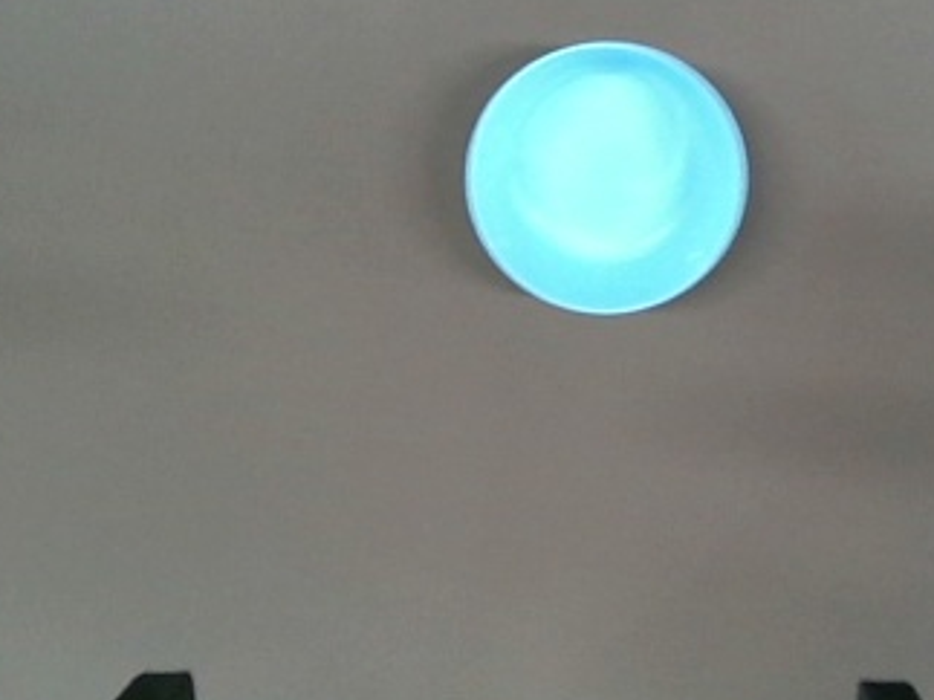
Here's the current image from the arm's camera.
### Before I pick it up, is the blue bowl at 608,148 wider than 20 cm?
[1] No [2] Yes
[1]

